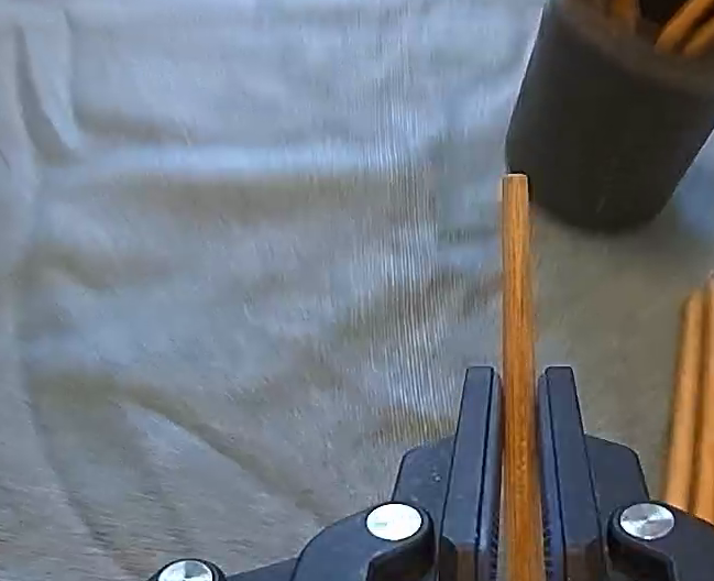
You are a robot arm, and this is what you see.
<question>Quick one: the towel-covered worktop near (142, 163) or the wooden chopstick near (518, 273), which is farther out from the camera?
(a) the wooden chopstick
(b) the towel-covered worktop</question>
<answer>(b)</answer>
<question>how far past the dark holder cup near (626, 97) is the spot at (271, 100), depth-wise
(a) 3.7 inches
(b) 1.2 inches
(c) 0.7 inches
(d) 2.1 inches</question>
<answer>(a)</answer>
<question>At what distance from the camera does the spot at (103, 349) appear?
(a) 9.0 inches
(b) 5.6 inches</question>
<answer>(a)</answer>
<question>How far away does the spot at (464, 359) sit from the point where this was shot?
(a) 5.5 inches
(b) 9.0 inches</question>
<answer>(b)</answer>
